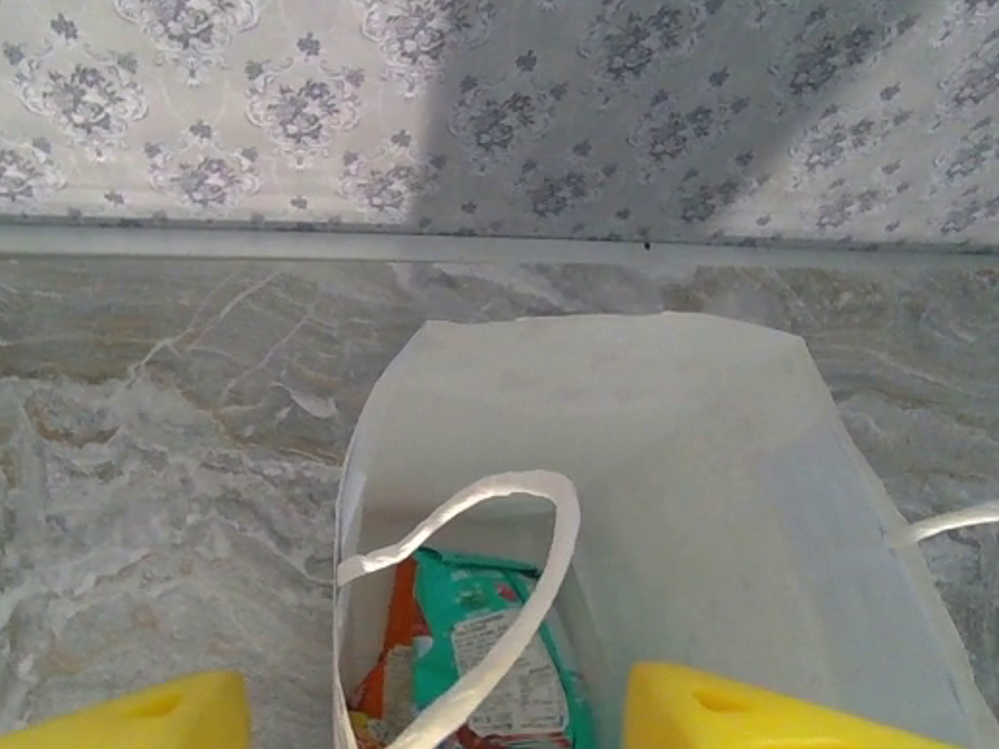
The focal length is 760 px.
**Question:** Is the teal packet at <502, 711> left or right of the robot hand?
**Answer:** right

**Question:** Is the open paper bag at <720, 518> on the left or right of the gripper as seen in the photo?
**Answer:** right

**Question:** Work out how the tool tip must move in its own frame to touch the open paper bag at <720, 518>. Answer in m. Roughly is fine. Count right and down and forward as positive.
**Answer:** [0.11, 0.08, 0.17]

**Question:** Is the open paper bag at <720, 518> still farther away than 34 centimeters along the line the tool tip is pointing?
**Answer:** no

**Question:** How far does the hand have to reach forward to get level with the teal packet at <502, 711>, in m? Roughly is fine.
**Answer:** 0.18

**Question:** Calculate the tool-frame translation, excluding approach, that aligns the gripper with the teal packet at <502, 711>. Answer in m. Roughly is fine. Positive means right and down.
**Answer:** [0.03, 0.19]

